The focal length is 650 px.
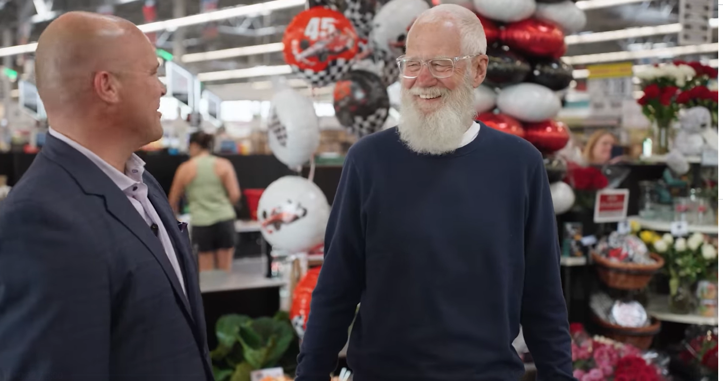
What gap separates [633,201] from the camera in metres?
4.54

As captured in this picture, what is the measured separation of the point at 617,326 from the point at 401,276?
2.81 m

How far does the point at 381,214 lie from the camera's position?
62.3 inches

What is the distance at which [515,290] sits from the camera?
161 cm

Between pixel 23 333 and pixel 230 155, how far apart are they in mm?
5629

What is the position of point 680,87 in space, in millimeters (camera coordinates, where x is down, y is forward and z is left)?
(-687, 4344, -2121)

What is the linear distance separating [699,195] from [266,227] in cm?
277

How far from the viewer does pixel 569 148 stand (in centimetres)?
483

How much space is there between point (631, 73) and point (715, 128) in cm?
456

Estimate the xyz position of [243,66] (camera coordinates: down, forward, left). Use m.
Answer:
(-3.93, 20.61, 3.71)

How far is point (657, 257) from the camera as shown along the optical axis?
13.3ft

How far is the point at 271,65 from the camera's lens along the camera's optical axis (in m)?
20.1

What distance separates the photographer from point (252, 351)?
10.9 feet

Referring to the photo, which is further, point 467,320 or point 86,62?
point 467,320

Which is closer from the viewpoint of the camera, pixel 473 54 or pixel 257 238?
pixel 473 54

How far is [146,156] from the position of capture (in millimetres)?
5559

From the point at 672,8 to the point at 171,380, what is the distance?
1343cm

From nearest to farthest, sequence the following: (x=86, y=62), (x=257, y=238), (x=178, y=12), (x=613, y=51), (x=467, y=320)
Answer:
1. (x=86, y=62)
2. (x=467, y=320)
3. (x=257, y=238)
4. (x=178, y=12)
5. (x=613, y=51)

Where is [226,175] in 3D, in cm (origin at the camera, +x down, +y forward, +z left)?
(-12, 538, 111)

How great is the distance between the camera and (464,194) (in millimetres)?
1549

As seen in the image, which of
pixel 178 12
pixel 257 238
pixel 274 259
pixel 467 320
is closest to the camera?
pixel 467 320

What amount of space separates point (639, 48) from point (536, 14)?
49.1ft

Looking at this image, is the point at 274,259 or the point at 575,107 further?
the point at 575,107
